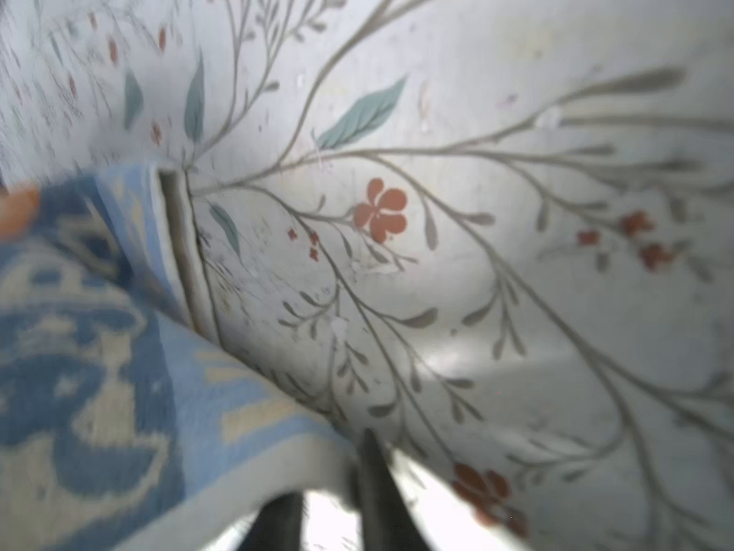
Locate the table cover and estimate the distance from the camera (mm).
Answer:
(482, 286), 72 mm

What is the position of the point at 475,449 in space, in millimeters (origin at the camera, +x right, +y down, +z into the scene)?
(27, 42, 84)

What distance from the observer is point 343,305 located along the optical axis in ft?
0.32

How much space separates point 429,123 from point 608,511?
85mm

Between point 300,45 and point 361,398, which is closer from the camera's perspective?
point 300,45

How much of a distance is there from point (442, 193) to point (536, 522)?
0.252 ft

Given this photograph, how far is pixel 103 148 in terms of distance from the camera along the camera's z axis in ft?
0.57

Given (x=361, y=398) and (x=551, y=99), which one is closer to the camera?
(x=551, y=99)

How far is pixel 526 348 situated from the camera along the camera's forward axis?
7.1 cm

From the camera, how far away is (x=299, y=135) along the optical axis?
0.09 m

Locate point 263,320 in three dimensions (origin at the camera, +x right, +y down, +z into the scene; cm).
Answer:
(-4.3, 1.7, 12.3)

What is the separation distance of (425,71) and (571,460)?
0.08m

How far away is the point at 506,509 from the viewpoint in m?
0.08

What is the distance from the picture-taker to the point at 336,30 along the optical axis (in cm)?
7.5

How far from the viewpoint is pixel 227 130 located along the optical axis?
0.11 m

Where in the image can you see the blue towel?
(51, 381)

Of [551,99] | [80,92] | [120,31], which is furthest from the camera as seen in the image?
[80,92]

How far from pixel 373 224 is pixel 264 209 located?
0.148 feet

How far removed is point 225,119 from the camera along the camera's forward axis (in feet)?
0.34
